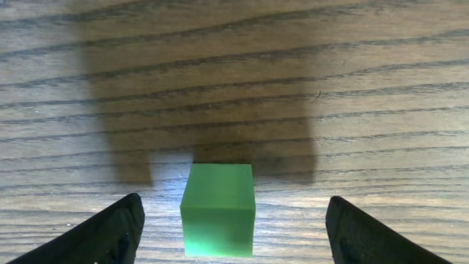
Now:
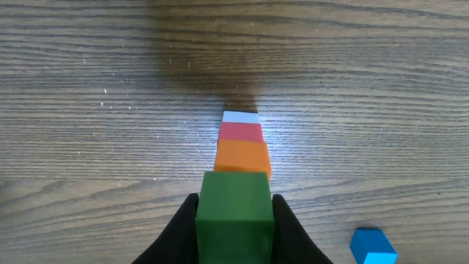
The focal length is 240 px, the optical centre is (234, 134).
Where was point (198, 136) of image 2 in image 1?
out of view
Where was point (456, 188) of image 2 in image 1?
out of view
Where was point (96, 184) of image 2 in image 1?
out of view
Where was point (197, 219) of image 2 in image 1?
on the gripper
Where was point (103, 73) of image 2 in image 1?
out of view
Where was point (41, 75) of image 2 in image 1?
out of view
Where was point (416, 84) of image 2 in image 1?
out of view
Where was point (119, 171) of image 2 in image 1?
out of view
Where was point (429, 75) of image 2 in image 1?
out of view
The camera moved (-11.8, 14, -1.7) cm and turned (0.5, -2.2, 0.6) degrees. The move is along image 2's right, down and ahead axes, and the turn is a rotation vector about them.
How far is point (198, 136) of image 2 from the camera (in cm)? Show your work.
Match in image 1: out of view, so can't triangulate
Depth by eye ≈ 18.8 cm
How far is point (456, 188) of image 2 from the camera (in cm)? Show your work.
Match in image 1: out of view, so can't triangulate
Depth by eye ≈ 20.3 cm
